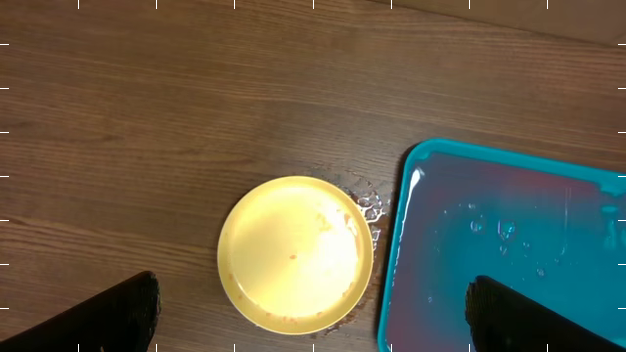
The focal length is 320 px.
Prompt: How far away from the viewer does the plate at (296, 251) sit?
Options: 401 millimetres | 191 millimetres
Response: 401 millimetres

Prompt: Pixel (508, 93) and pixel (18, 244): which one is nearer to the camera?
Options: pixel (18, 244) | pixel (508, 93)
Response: pixel (18, 244)

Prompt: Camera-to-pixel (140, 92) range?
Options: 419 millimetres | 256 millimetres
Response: 419 millimetres

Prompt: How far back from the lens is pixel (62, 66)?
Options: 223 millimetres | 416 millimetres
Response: 416 millimetres

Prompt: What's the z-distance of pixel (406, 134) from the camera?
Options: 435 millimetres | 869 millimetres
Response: 435 millimetres

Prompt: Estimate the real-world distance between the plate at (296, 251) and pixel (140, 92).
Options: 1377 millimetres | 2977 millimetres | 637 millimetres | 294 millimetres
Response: 294 millimetres

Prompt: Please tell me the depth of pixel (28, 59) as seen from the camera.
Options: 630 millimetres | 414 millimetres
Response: 414 millimetres

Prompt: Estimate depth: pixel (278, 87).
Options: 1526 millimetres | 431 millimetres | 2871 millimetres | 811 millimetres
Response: 431 millimetres

